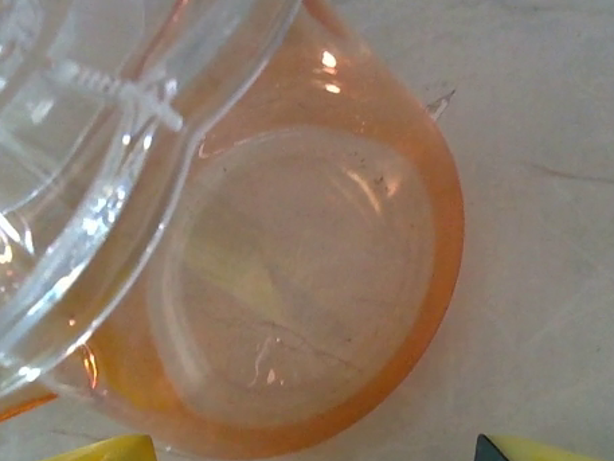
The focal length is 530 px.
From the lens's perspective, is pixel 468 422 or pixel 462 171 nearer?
pixel 468 422

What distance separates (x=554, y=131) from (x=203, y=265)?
0.330 feet

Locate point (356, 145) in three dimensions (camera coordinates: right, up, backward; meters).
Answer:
(0.014, 0.024, -0.151)

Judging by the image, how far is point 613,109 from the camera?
0.12 metres

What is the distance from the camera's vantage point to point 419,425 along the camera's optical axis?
11.3 centimetres

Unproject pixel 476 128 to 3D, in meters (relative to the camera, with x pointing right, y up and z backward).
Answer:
(0.044, 0.026, -0.137)

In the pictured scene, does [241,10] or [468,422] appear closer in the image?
[468,422]

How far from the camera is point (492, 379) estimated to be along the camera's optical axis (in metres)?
0.11

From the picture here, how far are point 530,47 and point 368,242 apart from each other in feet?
0.22

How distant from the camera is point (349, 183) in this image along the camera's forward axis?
0.15 metres

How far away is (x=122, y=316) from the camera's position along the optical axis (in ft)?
0.53

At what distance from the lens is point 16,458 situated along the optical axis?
0.16m

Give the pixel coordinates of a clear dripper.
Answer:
[12,113]

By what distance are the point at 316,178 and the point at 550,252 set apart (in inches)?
2.57

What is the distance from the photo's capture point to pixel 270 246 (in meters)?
0.15

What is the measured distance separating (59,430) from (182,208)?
7.6cm

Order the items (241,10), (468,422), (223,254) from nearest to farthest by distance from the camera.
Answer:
(468,422), (223,254), (241,10)

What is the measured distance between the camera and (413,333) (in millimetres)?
122
